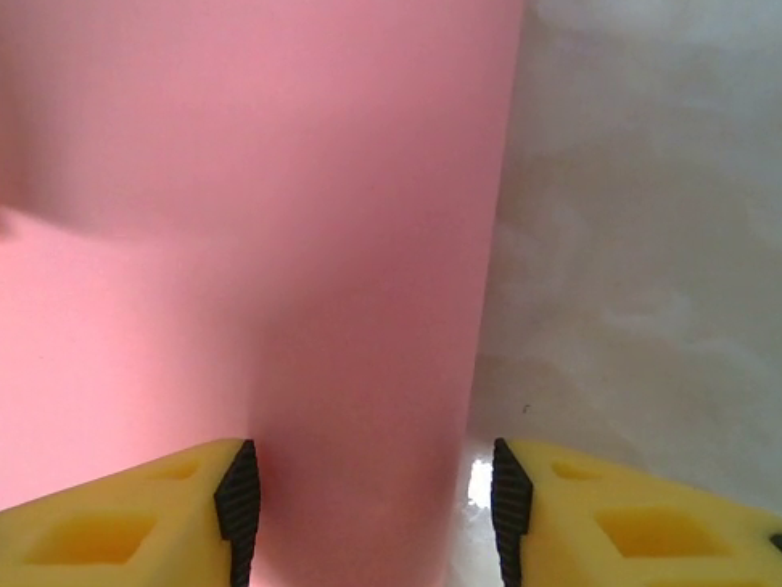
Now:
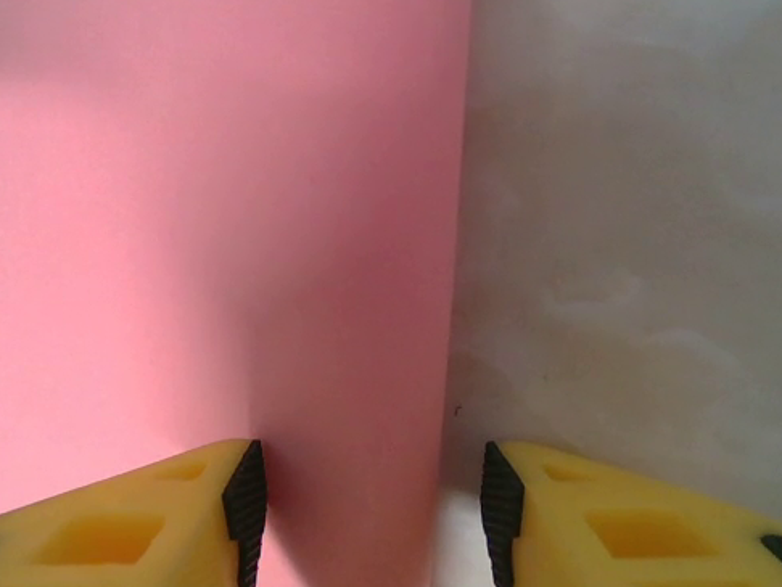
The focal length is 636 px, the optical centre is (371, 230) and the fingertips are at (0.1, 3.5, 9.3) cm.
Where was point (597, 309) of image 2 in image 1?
[647, 321]
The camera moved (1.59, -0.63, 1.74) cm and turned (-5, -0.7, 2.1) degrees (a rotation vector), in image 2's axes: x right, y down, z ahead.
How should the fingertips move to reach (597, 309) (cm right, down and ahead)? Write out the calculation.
Same point in image 1: (647, 321)
Lens distortion: small
Corrected for the turn = (647, 321) rotated by (5, 0.7, -2.1) degrees = (656, 255)
Shift in x = 656 - 597 = 59 px
Pixels from centre = 656 - 371 = 285 px
Depth = (focal length * move right - pixels from centre * move ahead) / shift = (636 * 1.59 - 285 * 1.74) / 59 = (1011.24 - 495.9) / 59 = 515.34 / 59 = 8.7 cm
Right of the camera = (x - centre x) * depth / focal length = (597 - 371) * 8.7 / 636 = 3.1 cm
Down from the camera = (y - centre y) * depth / focal length = (309 - 230) * 8.7 / 636 = 1.1 cm
Offset = (right, down, depth) - fingertips = (3.1, 1.1, 8.7) - (0.1, 3.5, 9.3) = (3.0, -2.4, -0.6) cm
Is that point where the fingertips would close? no
